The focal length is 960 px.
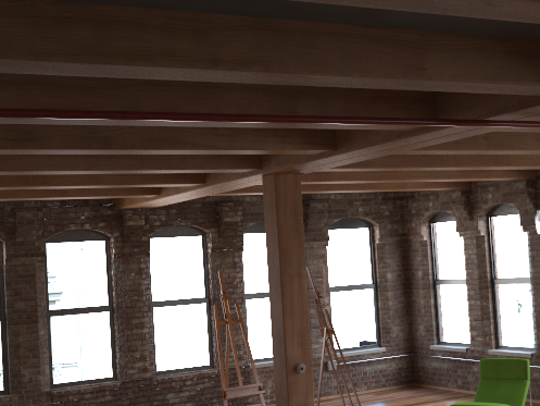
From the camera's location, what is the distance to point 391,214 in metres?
15.9

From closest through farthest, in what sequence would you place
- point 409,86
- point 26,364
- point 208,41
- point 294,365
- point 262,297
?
point 208,41, point 409,86, point 294,365, point 26,364, point 262,297

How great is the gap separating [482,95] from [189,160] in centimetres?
355

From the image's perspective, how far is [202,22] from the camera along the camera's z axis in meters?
4.56

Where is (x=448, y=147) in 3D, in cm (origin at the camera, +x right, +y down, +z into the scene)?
(164, -51, 876)

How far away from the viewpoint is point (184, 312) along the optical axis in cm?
1437

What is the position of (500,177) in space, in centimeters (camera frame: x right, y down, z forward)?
(310, -34, 1273)

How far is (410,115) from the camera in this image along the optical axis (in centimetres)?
682

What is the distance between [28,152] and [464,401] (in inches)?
340

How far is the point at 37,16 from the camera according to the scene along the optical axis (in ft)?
13.8

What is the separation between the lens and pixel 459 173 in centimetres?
1243

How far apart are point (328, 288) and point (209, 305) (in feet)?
6.66

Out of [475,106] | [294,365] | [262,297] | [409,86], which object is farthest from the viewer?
[262,297]

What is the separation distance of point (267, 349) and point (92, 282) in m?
2.91

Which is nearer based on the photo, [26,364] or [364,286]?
[26,364]

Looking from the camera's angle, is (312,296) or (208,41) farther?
(312,296)

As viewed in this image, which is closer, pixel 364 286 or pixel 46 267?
pixel 46 267

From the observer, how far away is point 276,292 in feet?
31.6

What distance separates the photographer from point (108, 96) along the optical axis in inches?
231

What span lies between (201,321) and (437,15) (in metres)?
10.2

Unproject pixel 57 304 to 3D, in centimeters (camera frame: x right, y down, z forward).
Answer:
(-292, 140, 1360)

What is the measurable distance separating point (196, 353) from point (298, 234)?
208 inches

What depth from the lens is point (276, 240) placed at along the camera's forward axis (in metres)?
9.60
